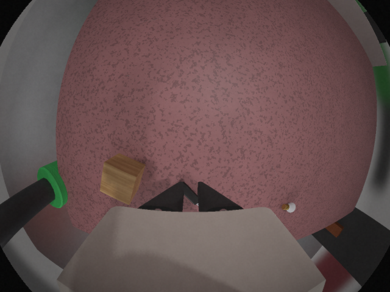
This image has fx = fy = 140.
Relative move from jaws to the bulb? Tell me briefly.
It's 18.6 centimeters right, 8.9 centimeters down and 5.3 centimeters forward.

how far is the hand from the plug at the finger tips
Tell me briefly.
Roughly 6.0 centimeters.

How far away from the fingertips is the block? Tell me briefly.
About 7.7 centimeters.

